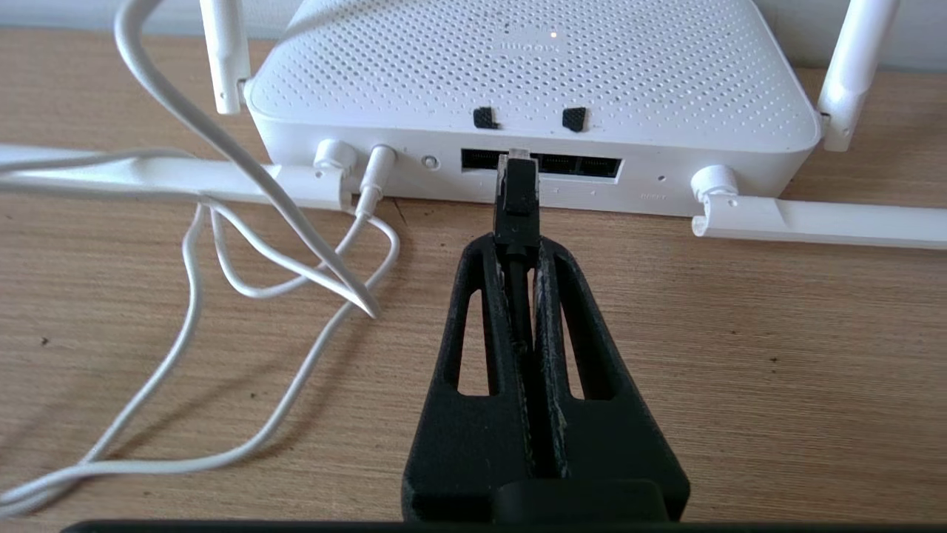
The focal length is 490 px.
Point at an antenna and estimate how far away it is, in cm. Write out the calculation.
Pixel: (856, 52)
Opposite edges: (830, 63), (872, 78)
Size in the image = √((872 − 830)² + (78 − 63)²) = 45 px
Physical size ≈ 1.5 cm
Distance from the camera = focal length × physical size / size in the image = 490 × 1.5 / 45 = 16.3 cm
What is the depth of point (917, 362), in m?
0.14
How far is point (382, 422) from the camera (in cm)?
13.4
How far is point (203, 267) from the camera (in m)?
0.16
